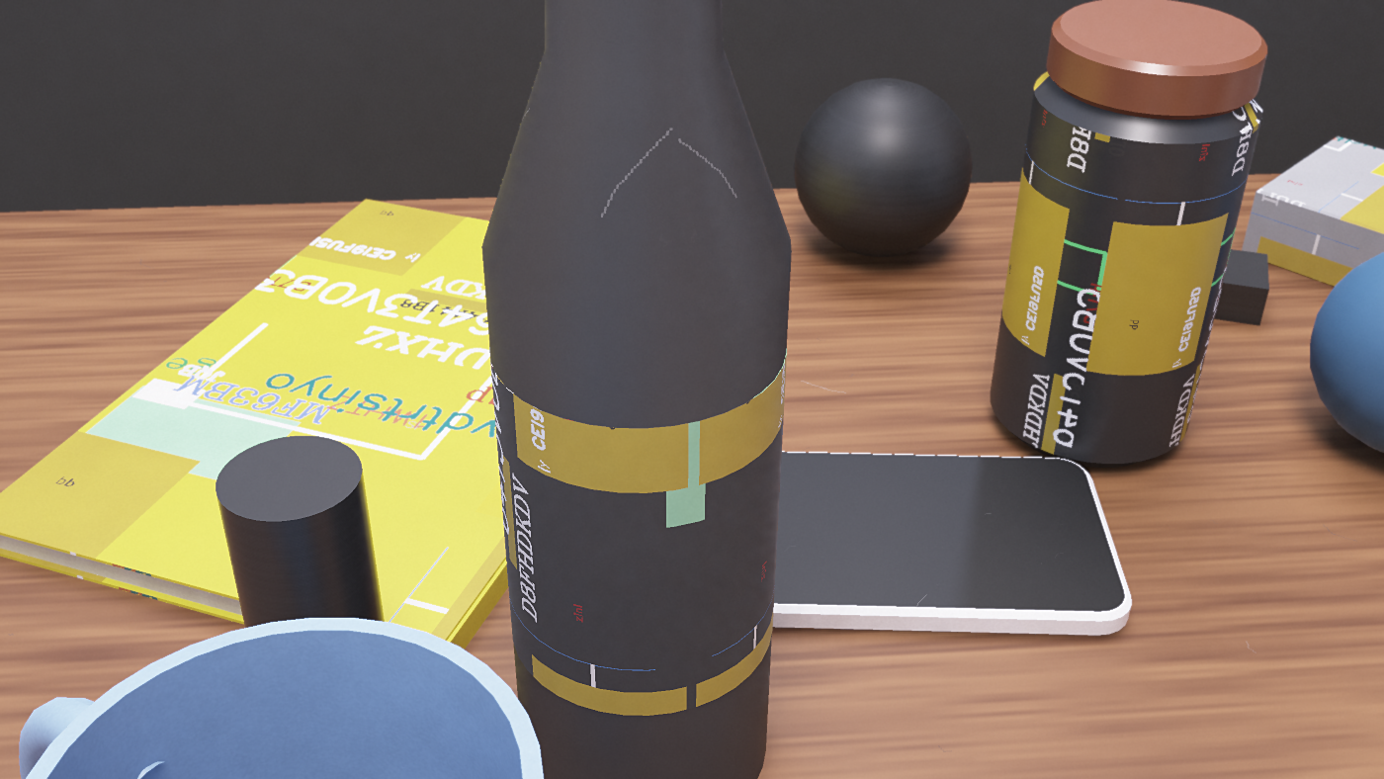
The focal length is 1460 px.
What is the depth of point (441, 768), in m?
0.25
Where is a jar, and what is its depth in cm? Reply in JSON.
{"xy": [1124, 226], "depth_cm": 40.5}
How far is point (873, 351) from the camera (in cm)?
51.2
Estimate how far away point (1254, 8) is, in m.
0.91
